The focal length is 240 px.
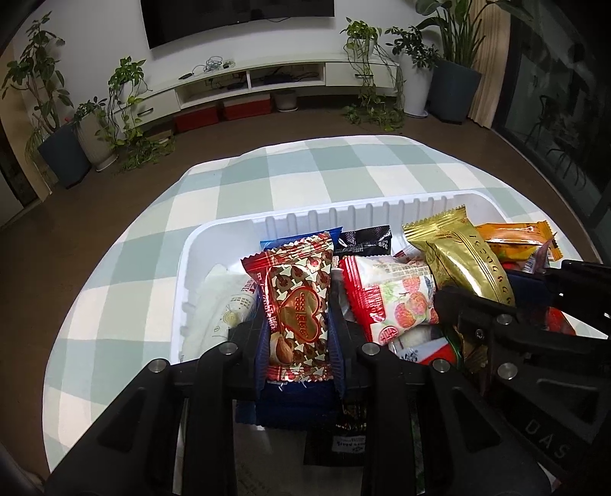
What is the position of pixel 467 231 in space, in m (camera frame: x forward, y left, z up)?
(0.111, -0.099, 0.008)

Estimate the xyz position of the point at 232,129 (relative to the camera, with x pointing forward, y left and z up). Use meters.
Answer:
(1.371, 0.432, 0.761)

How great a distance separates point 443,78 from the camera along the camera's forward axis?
116.5 centimetres

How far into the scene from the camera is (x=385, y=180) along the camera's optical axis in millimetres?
229

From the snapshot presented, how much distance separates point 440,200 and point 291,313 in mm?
158

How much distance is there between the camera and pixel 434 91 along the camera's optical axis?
1335 millimetres

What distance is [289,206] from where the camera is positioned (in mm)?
208

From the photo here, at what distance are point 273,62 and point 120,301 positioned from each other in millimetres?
1541

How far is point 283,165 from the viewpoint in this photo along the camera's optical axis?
10.03 inches

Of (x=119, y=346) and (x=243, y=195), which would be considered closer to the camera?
(x=119, y=346)

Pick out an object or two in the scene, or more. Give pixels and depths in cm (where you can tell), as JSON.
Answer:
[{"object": "gold packet", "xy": [455, 256], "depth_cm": 10.1}, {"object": "strawberry-print packet", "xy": [397, 301], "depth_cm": 9.8}, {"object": "white ribbed tray", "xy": [382, 208], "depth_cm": 17.0}, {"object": "orange packet", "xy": [516, 239]}, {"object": "black packet", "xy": [363, 239]}]

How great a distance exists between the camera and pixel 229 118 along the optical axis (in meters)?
1.451

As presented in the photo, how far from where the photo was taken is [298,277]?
0.113m

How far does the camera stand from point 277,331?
0.343 ft

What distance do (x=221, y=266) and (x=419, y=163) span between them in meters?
0.254

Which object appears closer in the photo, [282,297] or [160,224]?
[282,297]

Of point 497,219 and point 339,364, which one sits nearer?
point 339,364

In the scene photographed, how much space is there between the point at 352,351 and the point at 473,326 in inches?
2.15
